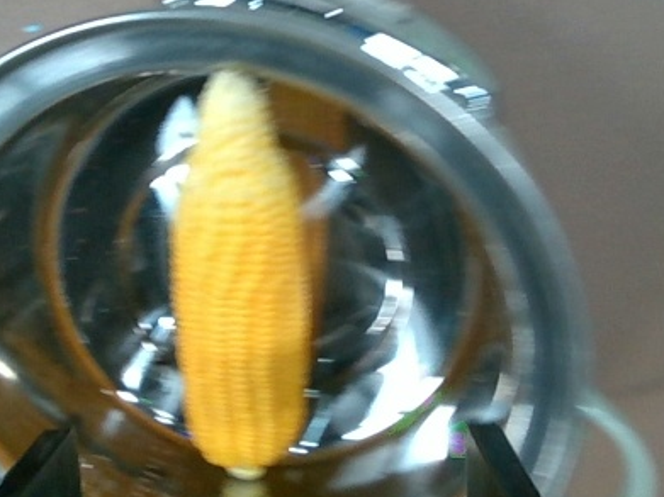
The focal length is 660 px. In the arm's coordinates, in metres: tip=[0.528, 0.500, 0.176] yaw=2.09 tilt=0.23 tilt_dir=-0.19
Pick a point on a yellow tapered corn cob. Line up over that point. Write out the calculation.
Yellow tapered corn cob: at (240, 306)
Going straight down, the gripper lands at: (313, 321)
Offset right in the picture ≈ -0.021 m
Offset up in the picture ≈ 0.011 m
Picture right, in the arm's axes = (cos(yaw), sin(yaw)) = (cos(2.09), sin(2.09)) = (-0.496, 0.868)
Picture up, in the arm's axes = (-sin(yaw), cos(yaw)) = (-0.868, -0.496)
Move = offset right × picture right + offset up × picture up = -0.021 × (-0.496, 0.868) + 0.011 × (-0.868, -0.496) = (0.001, -0.024) m
Target = tip + move = (0.528, 0.500) + (0.001, -0.024) = (0.529, 0.476) m
Length of the move = √(0.001² + (-0.024)²) = 0.024 m
Lined up to begin with (within 0.02 m)? 0.024 ≥ 0.02, so no
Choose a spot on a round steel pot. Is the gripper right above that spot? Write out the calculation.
Round steel pot: at (520, 248)
Going straight down, the gripper lands at: (313, 321)
Offset right in the picture ≈ 0.062 m
Offset up in the picture ≈ 0.038 m
Picture right, in the arm's axes = (cos(yaw), sin(yaw)) = (cos(2.09), sin(2.09)) = (-0.496, 0.868)
Picture up, in the arm's axes = (-sin(yaw), cos(yaw)) = (-0.868, -0.496)
Move = offset right × picture right + offset up × picture up = 0.062 × (-0.496, 0.868) + 0.038 × (-0.868, -0.496) = (-0.064, 0.035) m
Target = tip + move = (0.528, 0.500) + (-0.064, 0.035) = (0.464, 0.535) m
Length of the move = √((-0.064)² + 0.035²) = 0.073 m
Lined up (within 0.02 m)? 0.073 ≥ 0.02, so no
